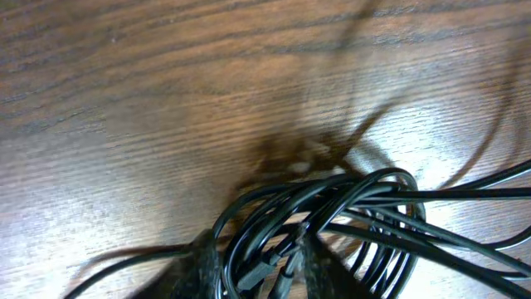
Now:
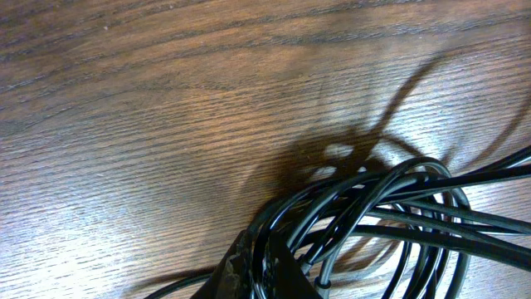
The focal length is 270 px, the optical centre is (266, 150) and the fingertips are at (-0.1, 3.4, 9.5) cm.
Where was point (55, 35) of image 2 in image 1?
[68, 47]
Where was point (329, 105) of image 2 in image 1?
[316, 108]
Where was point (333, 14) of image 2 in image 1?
[318, 26]
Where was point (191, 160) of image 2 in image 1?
[190, 159]
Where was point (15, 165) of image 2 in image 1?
[31, 164]
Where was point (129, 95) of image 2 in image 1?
[134, 100]
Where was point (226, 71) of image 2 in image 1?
[221, 77]
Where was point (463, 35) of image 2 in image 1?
[438, 44]
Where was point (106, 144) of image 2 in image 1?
[113, 144]
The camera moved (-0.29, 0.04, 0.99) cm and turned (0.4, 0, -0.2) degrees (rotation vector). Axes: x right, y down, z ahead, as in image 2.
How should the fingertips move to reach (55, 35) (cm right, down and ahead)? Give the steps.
Same point in image 1: (68, 47)
Lens distortion: small
Corrected for the turn = (68, 47) rotated by (-0.4, 0, 0.2) degrees = (69, 48)
Parallax in x = 69 - 55 = 14 px
Pixels from centre = 69 - 266 = -197 px
Depth = (focal length * move right - pixels from centre * move ahead) / parallax = (270 * (-0.29) - (-197) * 0.99) / 14 = (-78.3 - (-195.03)) / 14 = 116.73 / 14 = 8.3 cm
Right of the camera = (x - centre x) * depth / focal length = (55 - 266) * 8.3 / 270 = -6.5 cm
Down from the camera = (y - centre y) * depth / focal length = (35 - 150) * 8.3 / 270 = -3.5 cm
Offset = (right, down, depth) - fingertips = (-6.5, -3.5, 8.3) - (-0.1, 3.4, 9.5) = (-6.4, -6.9, -1.2) cm
Between the fingers? no
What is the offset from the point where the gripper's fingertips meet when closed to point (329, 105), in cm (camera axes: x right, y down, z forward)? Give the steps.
Same point in image 1: (316, 108)
Lens distortion: small
Corrected for the turn = (316, 108) rotated by (-0.4, 0, 0.2) degrees = (316, 110)
Parallax in x = 316 - 329 = -13 px
Pixels from centre = 316 - 266 = 50 px
Depth = (focal length * move right - pixels from centre * move ahead) / parallax = (270 * (-0.29) - 50 * 0.99) / (-13) = (-78.3 - 49.5) / (-13) = -127.8 / (-13) = 9.8 cm
Right of the camera = (x - centre x) * depth / focal length = (329 - 266) * 9.8 / 270 = 2.3 cm
Down from the camera = (y - centre y) * depth / focal length = (105 - 150) * 9.8 / 270 = -1.6 cm
Offset = (right, down, depth) - fingertips = (2.3, -1.6, 9.8) - (-0.1, 3.4, 9.5) = (2.4, -5.0, 0.3) cm
Between the fingers? no
